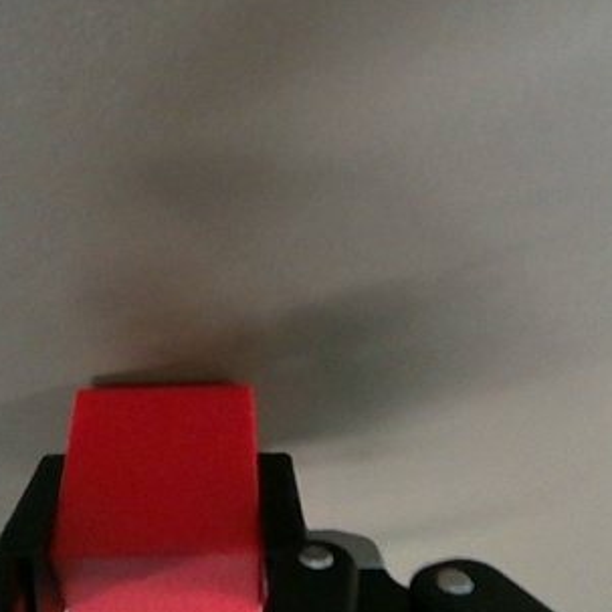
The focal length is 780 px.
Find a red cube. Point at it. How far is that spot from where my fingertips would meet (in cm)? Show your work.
Where the fingertips would meet: at (165, 493), depth ≈ 16.4 cm
Red cube: at (164, 516), depth ≈ 13.3 cm
Forward = object depth - fingertip depth = 13.3 - 16.4 = -3.1 cm
Right of the fingertips ≈ 0.2 cm
Down from the fingertips ≈ -0.7 cm
Total distance = √(forward² + right² + down²) = √((-3.1)² + 0.2² + (-0.7)²) = 3.2 cm
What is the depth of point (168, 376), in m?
0.153
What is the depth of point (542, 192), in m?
0.125
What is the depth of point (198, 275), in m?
0.135
